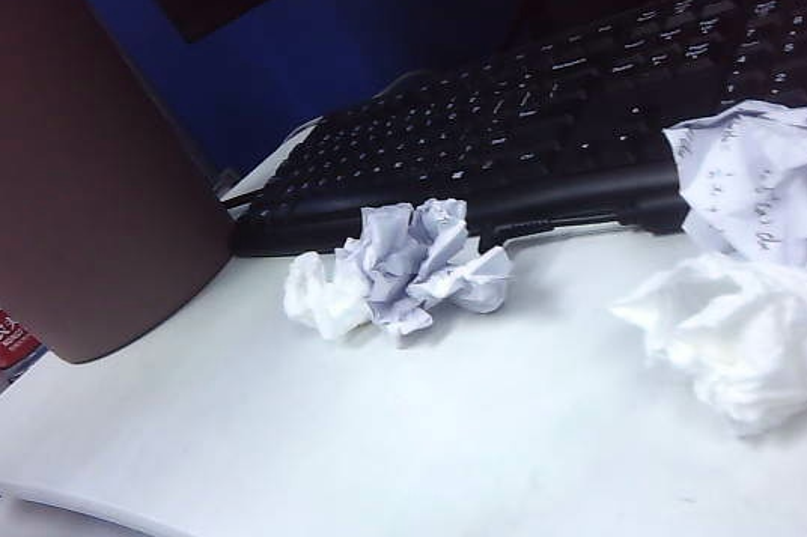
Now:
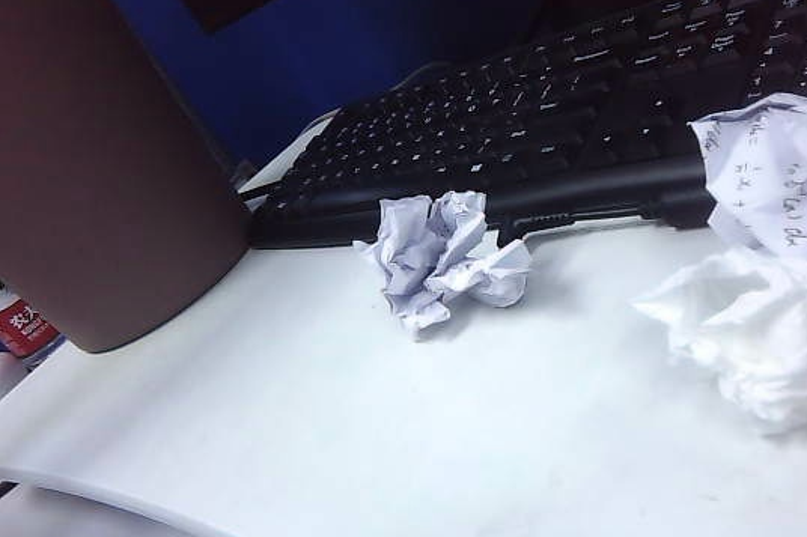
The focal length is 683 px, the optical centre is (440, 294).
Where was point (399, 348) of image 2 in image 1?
[382, 354]
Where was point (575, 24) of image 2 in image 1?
[553, 33]
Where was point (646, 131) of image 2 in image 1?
[623, 138]
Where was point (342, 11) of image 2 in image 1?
[323, 19]
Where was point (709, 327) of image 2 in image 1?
[684, 330]
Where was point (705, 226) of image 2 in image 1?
[680, 231]
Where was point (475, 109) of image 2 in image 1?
[455, 116]
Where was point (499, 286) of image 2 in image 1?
[480, 292]
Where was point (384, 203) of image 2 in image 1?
[366, 211]
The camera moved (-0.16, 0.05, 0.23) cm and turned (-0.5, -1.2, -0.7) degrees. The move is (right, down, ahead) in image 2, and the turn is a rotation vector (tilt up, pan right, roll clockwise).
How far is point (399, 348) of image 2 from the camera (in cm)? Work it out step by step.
In image 1: (382, 354)
Lens distortion: small
Corrected for the turn = (382, 354) rotated by (0.5, 1.2, 0.7) degrees = (396, 347)
Parallax in x = 396 - 399 = -3 px, too small to triangulate
Depth: about 30.0 cm
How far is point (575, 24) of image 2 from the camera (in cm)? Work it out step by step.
In image 1: (553, 33)
Lens distortion: small
Corrected for the turn = (553, 33) rotated by (0.5, 1.2, 0.7) degrees = (571, 27)
Parallax in x = 571 - 575 = -4 px, too small to triangulate
Depth: about 41.9 cm
